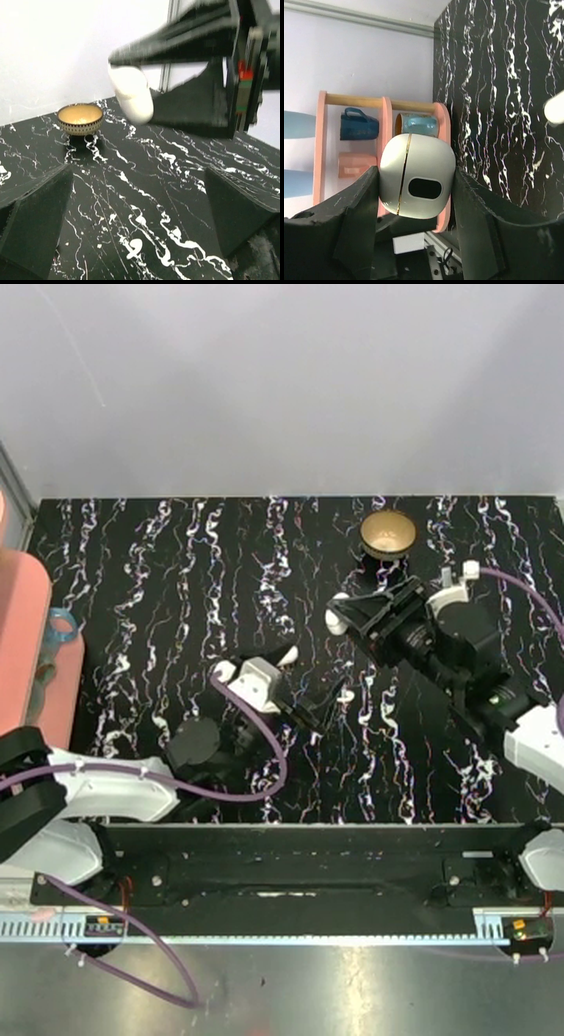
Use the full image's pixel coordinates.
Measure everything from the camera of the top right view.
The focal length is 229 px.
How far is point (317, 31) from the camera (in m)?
0.731
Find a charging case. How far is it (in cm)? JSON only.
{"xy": [418, 183], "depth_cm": 12.9}
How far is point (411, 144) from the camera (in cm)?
13.1
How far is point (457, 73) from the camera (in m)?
0.649
